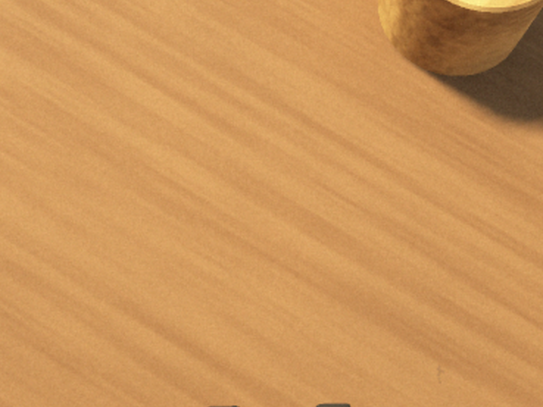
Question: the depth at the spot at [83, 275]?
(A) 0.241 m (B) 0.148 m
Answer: B

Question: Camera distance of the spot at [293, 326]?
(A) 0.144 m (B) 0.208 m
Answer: A

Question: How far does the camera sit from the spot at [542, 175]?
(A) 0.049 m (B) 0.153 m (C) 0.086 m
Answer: B

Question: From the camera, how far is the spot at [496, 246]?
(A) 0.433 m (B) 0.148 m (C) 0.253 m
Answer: B

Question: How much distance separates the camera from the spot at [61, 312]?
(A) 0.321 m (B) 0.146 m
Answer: B

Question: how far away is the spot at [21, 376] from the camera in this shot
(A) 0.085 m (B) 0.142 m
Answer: B

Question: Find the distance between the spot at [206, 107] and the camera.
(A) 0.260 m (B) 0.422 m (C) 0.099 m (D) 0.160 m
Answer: D

